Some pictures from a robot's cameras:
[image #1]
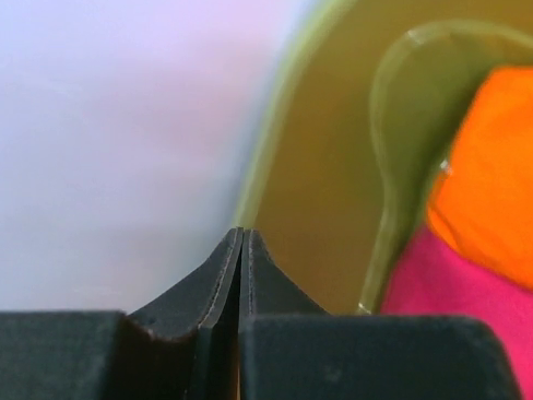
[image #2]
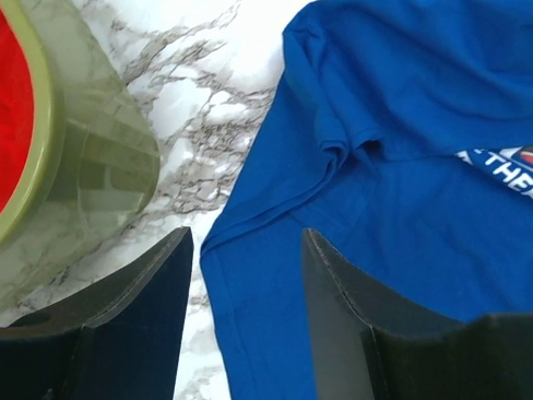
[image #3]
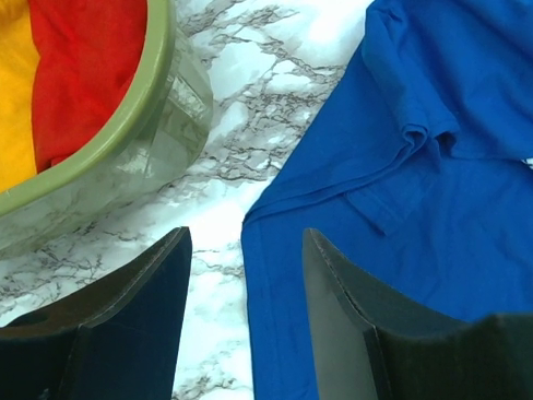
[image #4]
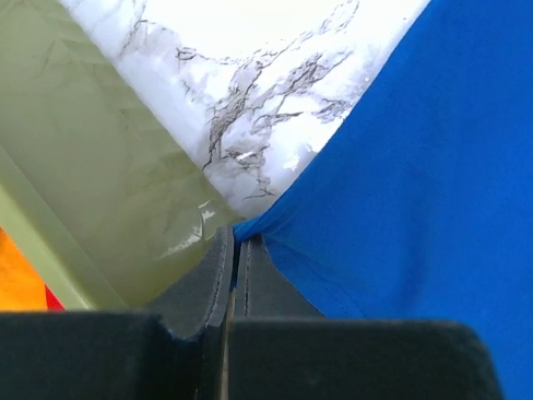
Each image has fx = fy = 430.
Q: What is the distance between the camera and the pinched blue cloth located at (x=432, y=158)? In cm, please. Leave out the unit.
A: 22.8
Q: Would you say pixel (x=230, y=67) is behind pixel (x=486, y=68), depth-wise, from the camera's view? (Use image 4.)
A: Yes.
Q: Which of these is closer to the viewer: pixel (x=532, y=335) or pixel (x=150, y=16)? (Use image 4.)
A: pixel (x=532, y=335)
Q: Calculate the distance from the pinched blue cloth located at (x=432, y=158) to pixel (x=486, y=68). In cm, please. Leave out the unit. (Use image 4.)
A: 5.2
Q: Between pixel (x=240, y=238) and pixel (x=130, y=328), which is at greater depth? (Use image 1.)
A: pixel (x=240, y=238)
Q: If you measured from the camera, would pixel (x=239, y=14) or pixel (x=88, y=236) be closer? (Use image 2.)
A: pixel (x=88, y=236)
